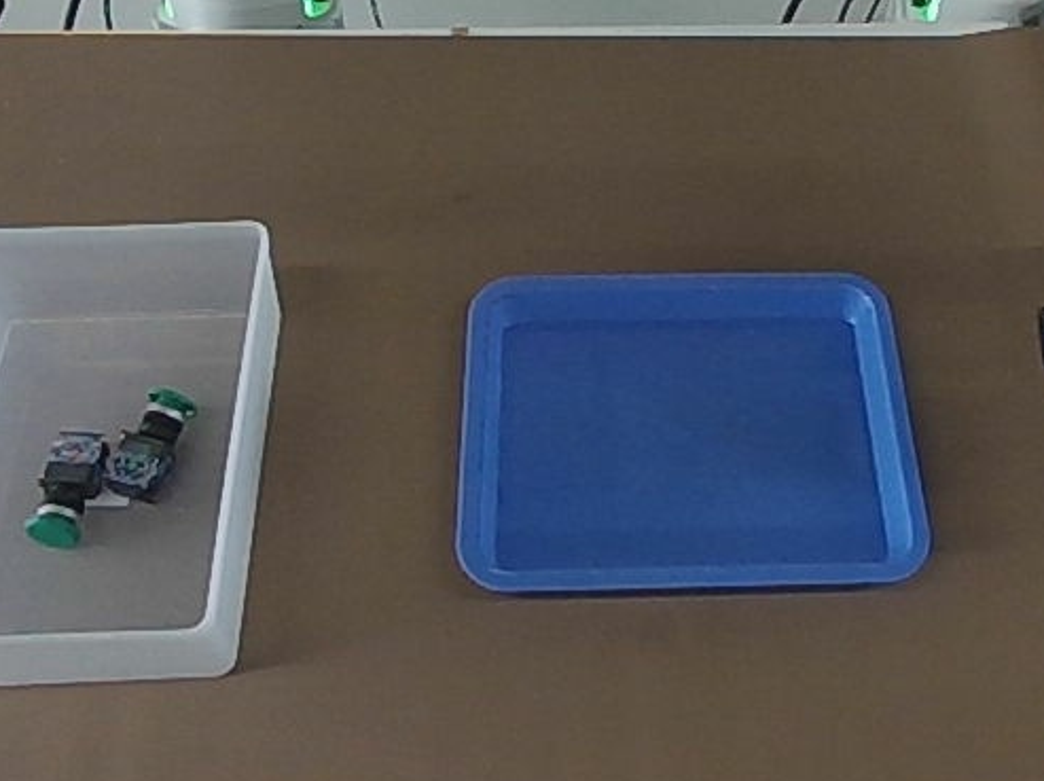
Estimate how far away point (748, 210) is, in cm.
112.5
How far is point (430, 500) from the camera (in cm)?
95.3
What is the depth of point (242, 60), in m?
1.213
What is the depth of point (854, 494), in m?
0.965
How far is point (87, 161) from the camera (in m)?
1.136
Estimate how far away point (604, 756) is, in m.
0.850
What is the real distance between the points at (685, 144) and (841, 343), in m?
0.247
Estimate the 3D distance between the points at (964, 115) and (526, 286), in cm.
45.0
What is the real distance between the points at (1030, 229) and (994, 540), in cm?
29.6
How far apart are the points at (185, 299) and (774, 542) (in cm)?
50.9
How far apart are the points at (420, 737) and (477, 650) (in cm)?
6.7
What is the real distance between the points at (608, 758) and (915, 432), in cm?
33.0
